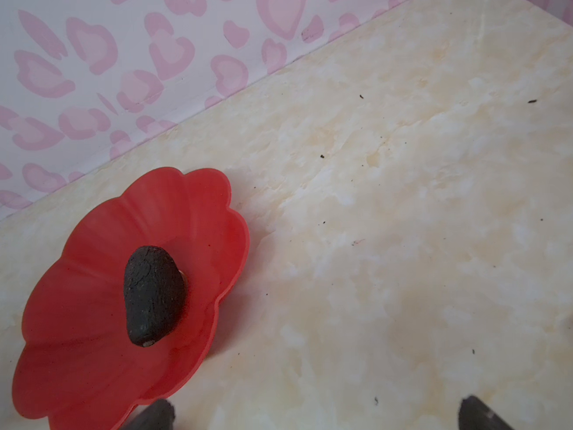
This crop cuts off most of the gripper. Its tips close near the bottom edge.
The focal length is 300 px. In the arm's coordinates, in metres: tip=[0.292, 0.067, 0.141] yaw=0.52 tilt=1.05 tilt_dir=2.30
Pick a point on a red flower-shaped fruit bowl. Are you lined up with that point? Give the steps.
Red flower-shaped fruit bowl: pixel (85, 376)
Where the gripper would land, going straight down: (376, 426)
Gap right in the image: about -0.261 m
Gap up in the image: about 0.041 m
Image right, in the arm's axes = (cos(yaw), sin(yaw)) = (cos(0.52), sin(0.52)) = (0.868, 0.497)
Image up, in the arm's axes = (-sin(yaw), cos(yaw)) = (-0.497, 0.868)
Move = gap right * image right + gap up * image up = -0.261 * (0.868, 0.497) + 0.041 * (-0.497, 0.868) = (-0.247, -0.094) m
New position = tip + move = (0.292, 0.067) + (-0.247, -0.094) = (0.045, -0.027) m
Distance to move = sqrt((-0.247)^2 + (-0.094)^2) = 0.264 m
Lined up (within 0.02 m)? 0.264 >= 0.02, so no
